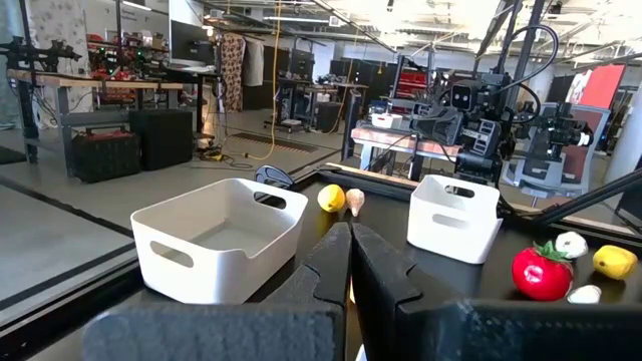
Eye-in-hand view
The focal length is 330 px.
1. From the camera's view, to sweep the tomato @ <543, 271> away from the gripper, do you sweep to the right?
Yes.
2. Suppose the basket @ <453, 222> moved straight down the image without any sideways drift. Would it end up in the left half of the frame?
No.
